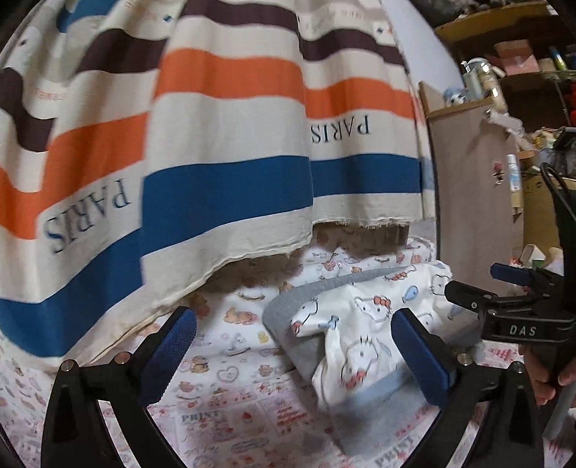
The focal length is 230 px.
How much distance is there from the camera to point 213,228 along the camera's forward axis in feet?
0.707

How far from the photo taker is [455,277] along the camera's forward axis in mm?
457

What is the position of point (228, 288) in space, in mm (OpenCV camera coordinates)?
(-81, 73, 303)

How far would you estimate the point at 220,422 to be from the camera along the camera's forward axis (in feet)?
0.684

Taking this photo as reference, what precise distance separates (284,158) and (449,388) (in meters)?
0.252

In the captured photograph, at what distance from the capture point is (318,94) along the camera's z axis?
0.362 m

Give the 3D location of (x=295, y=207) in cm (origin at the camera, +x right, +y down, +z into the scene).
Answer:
(0.8, -3.0, 26.7)

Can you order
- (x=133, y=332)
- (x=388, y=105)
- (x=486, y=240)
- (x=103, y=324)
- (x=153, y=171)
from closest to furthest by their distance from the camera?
(x=153, y=171) < (x=103, y=324) < (x=133, y=332) < (x=388, y=105) < (x=486, y=240)

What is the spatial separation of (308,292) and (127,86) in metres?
0.360

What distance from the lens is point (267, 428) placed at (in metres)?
0.203

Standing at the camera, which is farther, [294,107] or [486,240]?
[486,240]

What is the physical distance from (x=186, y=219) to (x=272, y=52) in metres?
0.238

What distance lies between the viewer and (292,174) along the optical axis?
0.262 meters

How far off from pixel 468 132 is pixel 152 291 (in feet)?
2.042

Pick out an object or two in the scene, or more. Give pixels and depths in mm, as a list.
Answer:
- bed sheet (225, 416): 222 mm

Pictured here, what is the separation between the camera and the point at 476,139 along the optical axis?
353mm

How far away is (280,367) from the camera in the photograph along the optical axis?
0.329 metres

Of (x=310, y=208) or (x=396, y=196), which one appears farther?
(x=396, y=196)
